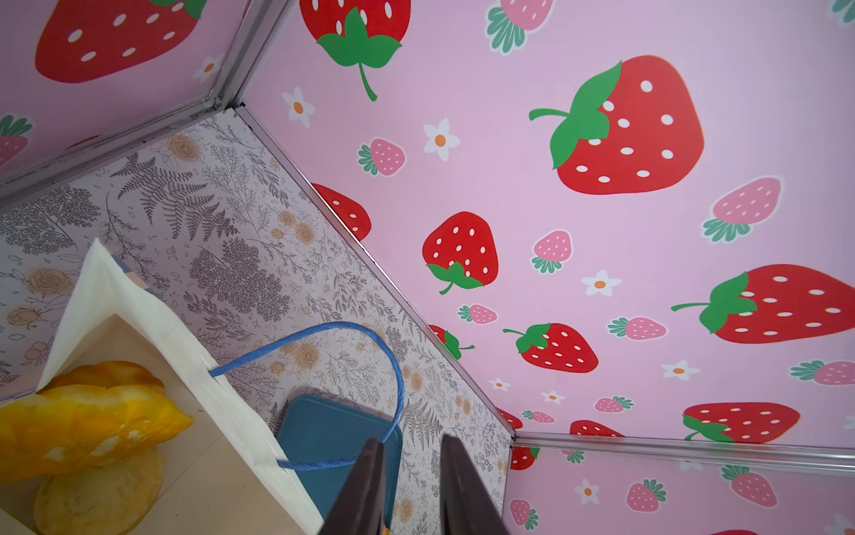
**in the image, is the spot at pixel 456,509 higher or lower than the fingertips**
lower

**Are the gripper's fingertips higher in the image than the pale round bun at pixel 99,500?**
yes

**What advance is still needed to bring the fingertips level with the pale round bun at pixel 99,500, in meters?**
about 0.097 m

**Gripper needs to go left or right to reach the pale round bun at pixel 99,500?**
left

